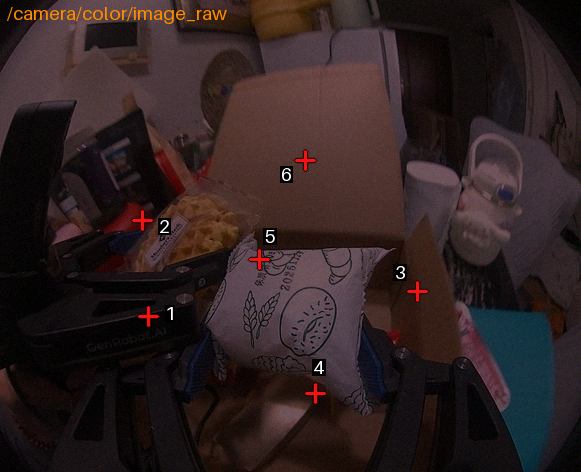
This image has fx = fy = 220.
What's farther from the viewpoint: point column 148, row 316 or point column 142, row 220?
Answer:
point column 142, row 220
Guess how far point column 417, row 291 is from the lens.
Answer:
149mm
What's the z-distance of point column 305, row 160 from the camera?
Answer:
229mm
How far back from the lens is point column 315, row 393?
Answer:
152mm
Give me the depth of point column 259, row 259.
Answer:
98mm
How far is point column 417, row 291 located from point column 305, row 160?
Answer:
171mm
